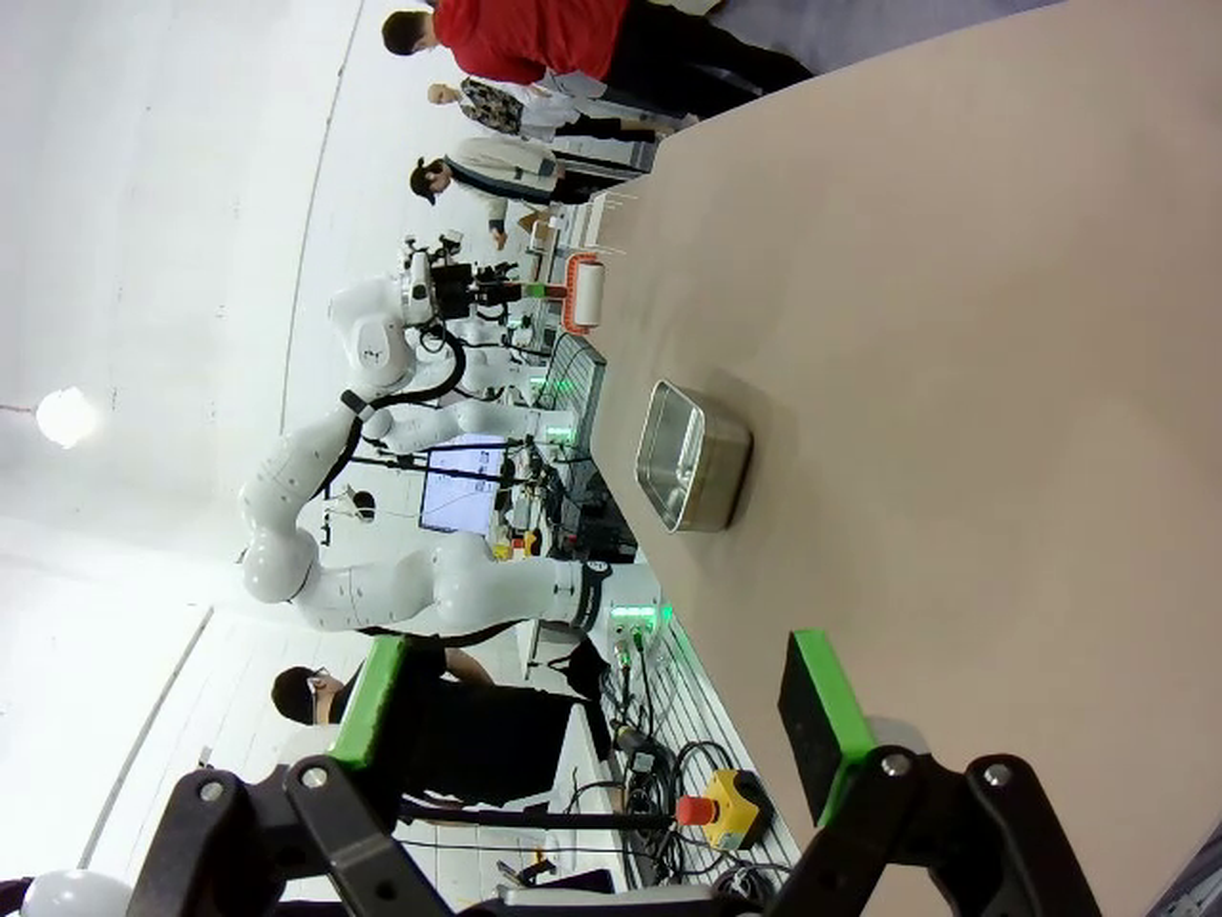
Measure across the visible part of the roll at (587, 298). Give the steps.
Real span ≈ 10.4 cm
Edges: (585, 325), (591, 263)
Span in the image = √((591 - 585)² + (325 - 263)²) = 62 px
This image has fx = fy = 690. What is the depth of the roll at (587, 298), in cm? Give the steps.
Depth = focal length · real span / span in the image = 690 · 10.4 / 62 = 115.7 cm
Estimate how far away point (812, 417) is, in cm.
55.4
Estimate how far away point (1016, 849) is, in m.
0.073
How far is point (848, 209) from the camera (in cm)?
53.0
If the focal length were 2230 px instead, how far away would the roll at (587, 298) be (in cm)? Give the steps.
Depth = focal length · real span / span in the image = 2230 · 10.4 / 62 = 374.1 cm
